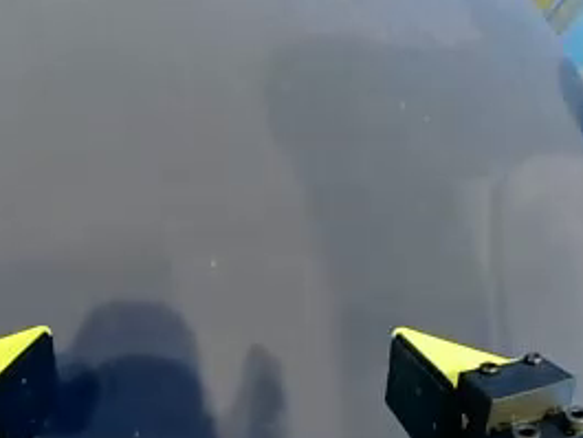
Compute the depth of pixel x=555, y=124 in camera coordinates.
It's 40.9 centimetres away.

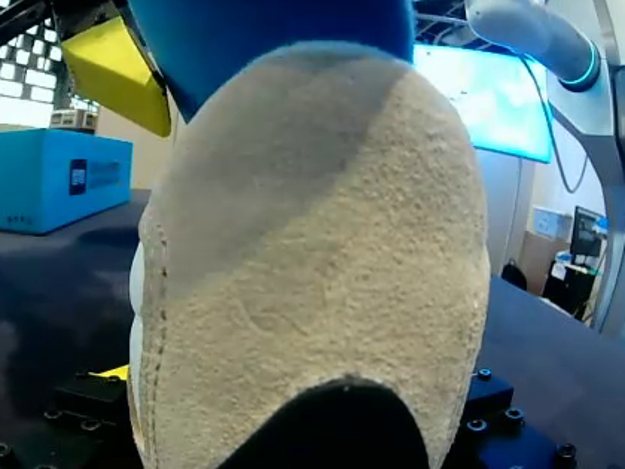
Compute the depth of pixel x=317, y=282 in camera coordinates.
It's 4.3 centimetres away.

